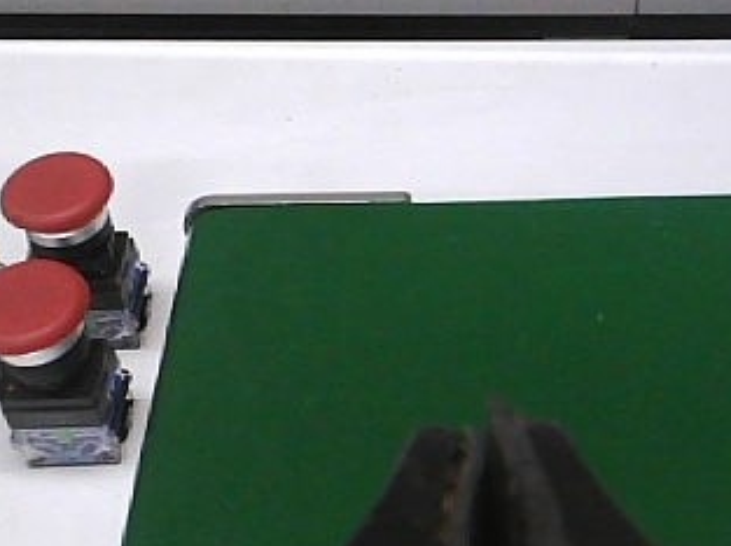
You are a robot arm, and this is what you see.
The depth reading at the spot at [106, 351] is 16.2 in.
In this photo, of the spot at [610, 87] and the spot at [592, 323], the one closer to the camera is the spot at [592, 323].
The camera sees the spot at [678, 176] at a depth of 19.7 in.
